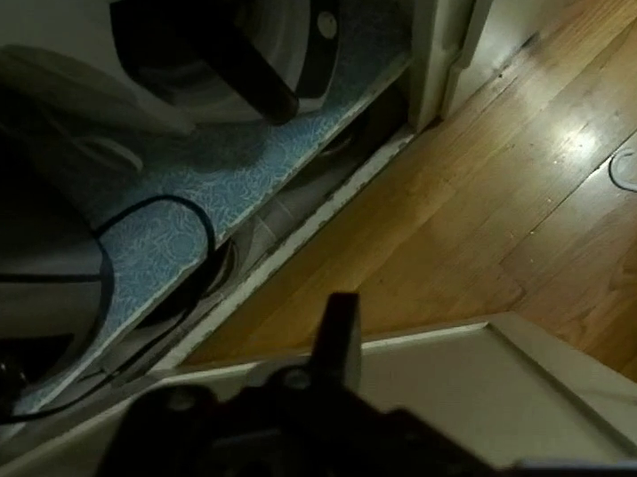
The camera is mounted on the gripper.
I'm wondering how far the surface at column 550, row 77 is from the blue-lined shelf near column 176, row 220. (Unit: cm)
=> 58.0 centimeters
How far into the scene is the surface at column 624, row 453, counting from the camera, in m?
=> 0.306 meters
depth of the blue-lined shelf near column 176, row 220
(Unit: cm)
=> 61.0 centimeters
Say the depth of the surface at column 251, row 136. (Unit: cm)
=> 60.3 centimeters
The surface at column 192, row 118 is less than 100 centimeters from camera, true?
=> Yes
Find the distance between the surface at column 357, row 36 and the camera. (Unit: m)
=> 0.589 meters
